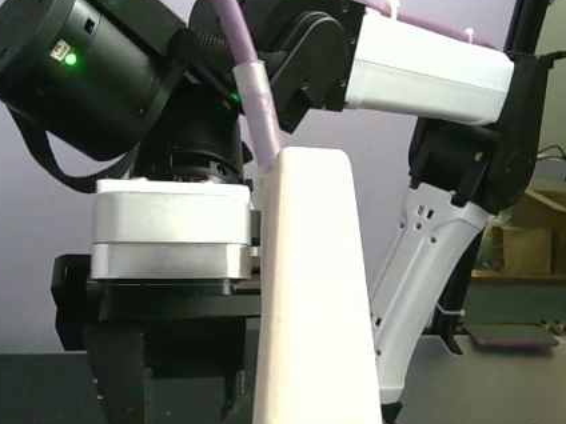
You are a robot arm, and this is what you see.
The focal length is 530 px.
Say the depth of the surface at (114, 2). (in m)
Around 0.213 m.
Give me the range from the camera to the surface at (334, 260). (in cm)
Close to 7.9 cm.
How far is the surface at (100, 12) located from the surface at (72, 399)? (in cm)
That's roughly 54.2 cm.
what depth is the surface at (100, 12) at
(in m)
About 0.212 m.
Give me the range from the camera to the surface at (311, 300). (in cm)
7.2 cm, roughly.
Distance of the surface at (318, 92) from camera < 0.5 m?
yes
